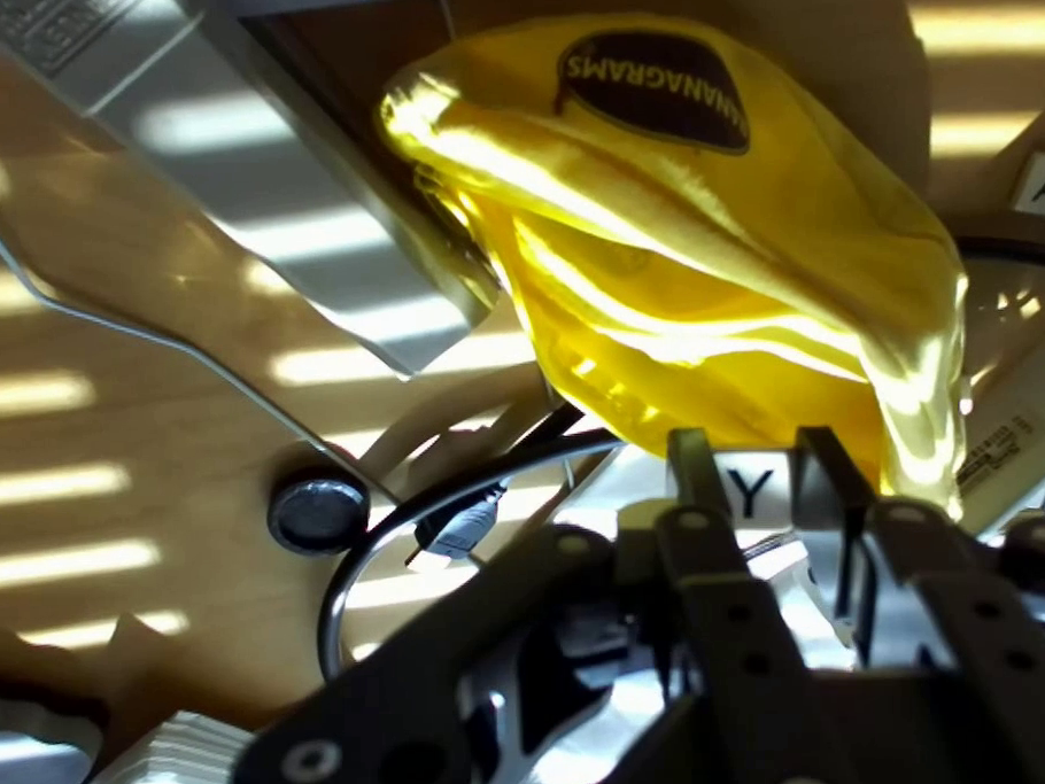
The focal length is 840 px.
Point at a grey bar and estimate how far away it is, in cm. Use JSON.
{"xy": [289, 202], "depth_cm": 18.0}
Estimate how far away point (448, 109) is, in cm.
19.1
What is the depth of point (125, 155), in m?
0.21
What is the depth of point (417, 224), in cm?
20.3
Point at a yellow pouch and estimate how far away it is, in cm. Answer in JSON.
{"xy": [782, 192], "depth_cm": 20.7}
